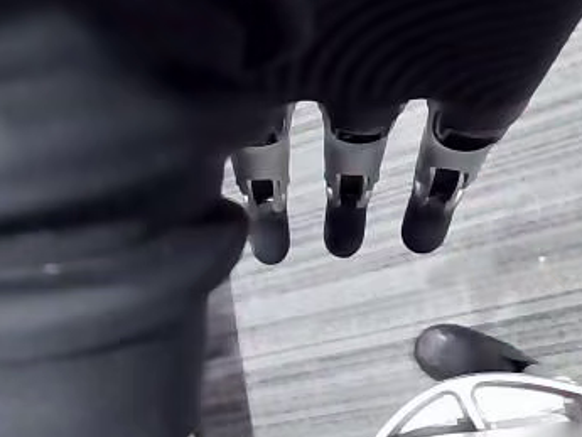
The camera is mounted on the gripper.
Is pixel column 395, row 85 further away from the camera than pixel column 291, row 2?
1: No 2: Yes
Answer:
2
Check whether pixel column 53, row 397 lies at a greater depth than pixel column 218, row 399.
1: Yes 2: No
Answer:
2
From where this photo was taken, how far away is pixel column 532, row 233?
1: 0.512 m 2: 1.116 m 3: 2.436 m
Answer:
1
Need depth of pixel column 174, row 377 from the camera.
1: 0.063 m 2: 0.038 m
Answer:
1
Can you estimate how far pixel column 174, row 377 is from pixel column 218, row 399?
1: 0.576 m 2: 1.044 m
Answer:
1
Estimate how far from the lens pixel column 338, row 132 is.
1: 0.071 m 2: 0.041 m 3: 0.120 m
Answer:
3
